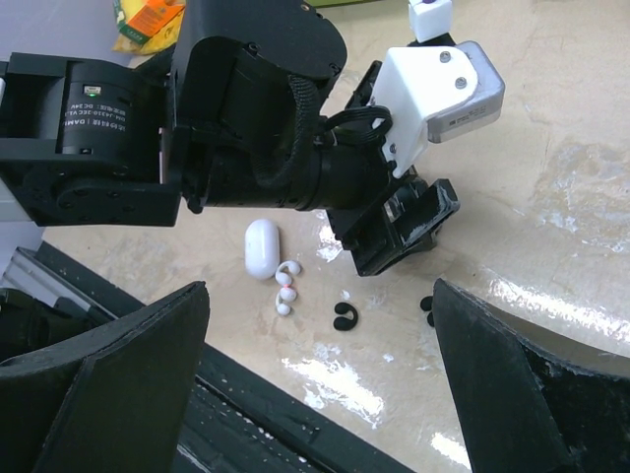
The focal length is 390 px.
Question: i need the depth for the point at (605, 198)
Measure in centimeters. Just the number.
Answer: 29.5

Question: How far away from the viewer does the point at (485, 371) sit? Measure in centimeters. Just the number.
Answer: 10.0

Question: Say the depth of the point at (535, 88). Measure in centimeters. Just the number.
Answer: 34.4

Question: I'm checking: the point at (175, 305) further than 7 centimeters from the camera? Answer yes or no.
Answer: yes

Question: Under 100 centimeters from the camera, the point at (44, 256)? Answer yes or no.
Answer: yes

